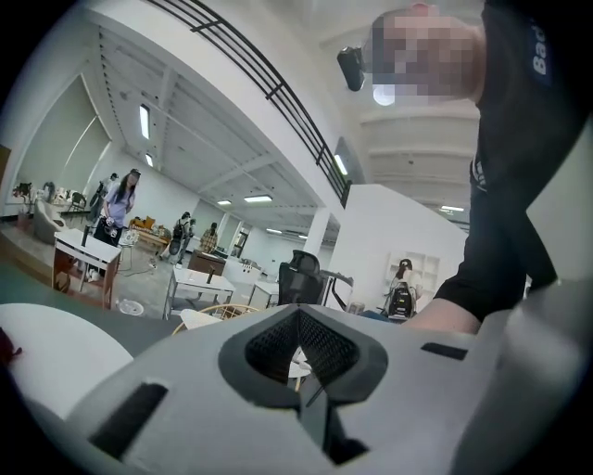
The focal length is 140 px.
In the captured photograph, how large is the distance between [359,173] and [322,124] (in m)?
2.54

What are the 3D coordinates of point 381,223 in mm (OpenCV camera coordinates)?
(1909, -302, 2885)

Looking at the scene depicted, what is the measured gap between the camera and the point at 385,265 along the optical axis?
250.7 centimetres

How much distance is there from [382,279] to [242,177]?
3.96 meters

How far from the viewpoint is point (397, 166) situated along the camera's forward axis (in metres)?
4.52

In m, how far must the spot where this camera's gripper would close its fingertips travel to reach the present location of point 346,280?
1.97

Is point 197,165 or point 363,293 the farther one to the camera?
point 197,165

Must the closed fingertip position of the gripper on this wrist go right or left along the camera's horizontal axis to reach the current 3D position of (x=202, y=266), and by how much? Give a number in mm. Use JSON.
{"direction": "left", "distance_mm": 2213}

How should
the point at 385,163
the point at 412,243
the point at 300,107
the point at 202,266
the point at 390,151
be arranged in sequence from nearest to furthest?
the point at 300,107 < the point at 412,243 < the point at 202,266 < the point at 390,151 < the point at 385,163

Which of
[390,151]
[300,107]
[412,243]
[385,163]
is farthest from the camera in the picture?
[385,163]

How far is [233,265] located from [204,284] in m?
3.39

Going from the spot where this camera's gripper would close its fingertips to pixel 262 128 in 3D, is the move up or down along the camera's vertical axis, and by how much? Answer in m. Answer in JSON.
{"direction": "up", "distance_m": 1.373}

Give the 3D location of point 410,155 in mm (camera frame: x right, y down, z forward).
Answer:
(4085, -2910, 3775)

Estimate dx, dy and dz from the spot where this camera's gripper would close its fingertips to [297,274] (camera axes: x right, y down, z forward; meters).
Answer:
(-0.001, 0.251, 0.994)

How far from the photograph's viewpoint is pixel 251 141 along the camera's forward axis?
6.526 feet

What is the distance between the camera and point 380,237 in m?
2.78

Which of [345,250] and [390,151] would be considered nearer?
[345,250]

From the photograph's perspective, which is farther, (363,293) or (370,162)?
(370,162)

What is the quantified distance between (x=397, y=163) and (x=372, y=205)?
318.9 cm

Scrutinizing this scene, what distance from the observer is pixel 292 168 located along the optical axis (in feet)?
6.54

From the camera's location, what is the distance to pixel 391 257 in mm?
2410

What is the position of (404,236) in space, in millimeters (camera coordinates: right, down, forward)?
(2247, -6, 2510)

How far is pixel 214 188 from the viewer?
4541mm

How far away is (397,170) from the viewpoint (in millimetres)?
4695

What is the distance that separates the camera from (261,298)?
217.6 centimetres

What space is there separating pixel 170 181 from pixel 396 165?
888.0 centimetres

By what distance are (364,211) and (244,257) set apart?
4853 mm
